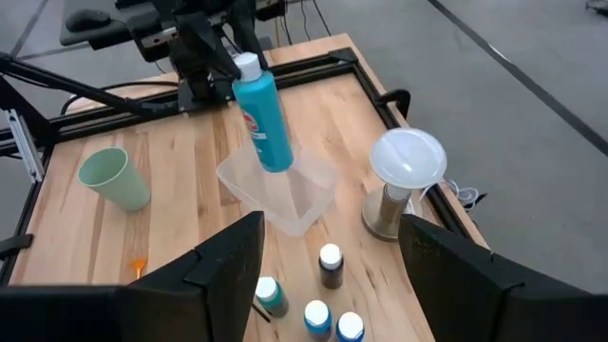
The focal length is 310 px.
> left shift needed to align gripper with the tall blue bottle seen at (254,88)? Answer yes or no.
Yes
> From the fingertips, how far forward (along the gripper axis) is the tall blue bottle? [m]
0.26
> vertical gripper-frame offset to the tall blue bottle? [m]
up 0.02
